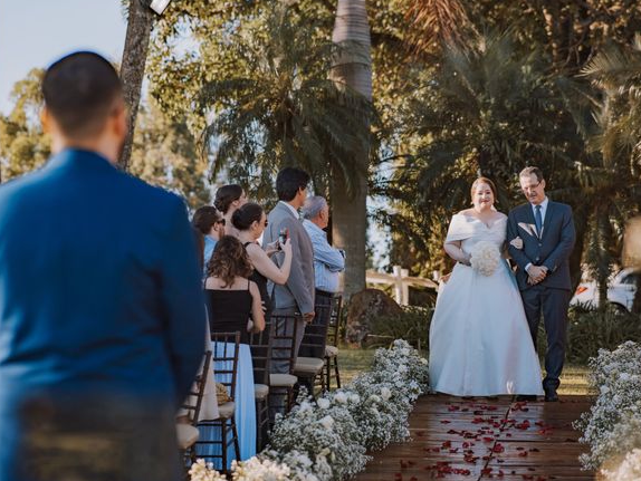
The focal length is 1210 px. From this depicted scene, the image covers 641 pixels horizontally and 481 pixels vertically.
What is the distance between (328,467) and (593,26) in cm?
1636

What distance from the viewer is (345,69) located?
18176 mm

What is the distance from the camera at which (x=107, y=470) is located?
2.36m

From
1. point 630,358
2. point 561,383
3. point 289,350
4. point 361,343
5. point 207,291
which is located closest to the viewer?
point 207,291

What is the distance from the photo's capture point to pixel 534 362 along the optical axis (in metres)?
11.0

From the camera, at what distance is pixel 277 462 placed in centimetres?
598

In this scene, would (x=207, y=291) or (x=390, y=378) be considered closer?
(x=207, y=291)

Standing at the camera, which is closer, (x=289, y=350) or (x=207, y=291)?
(x=207, y=291)

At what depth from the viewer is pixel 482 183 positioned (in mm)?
11183

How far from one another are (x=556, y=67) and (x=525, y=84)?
3.10 meters

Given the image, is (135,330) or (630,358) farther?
(630,358)

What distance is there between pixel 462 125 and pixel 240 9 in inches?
209

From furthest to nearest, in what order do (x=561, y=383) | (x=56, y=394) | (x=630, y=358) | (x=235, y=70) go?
(x=235, y=70) > (x=561, y=383) > (x=630, y=358) > (x=56, y=394)

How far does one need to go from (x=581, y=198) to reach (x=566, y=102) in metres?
1.45

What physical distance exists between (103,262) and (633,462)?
3.60 meters

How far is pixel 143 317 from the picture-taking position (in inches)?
98.4

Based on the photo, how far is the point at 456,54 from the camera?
59.5ft

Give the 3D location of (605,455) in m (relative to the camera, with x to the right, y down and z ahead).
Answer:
(1.62, 1.22, 6.88)

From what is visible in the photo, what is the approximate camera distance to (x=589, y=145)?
17170 mm

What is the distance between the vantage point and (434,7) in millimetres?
17530

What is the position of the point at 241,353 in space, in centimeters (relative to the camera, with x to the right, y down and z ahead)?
(-46, 66, 713)

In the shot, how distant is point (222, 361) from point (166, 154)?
4512 cm

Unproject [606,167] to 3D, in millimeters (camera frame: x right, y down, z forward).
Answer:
(4063, -1030, 17218)
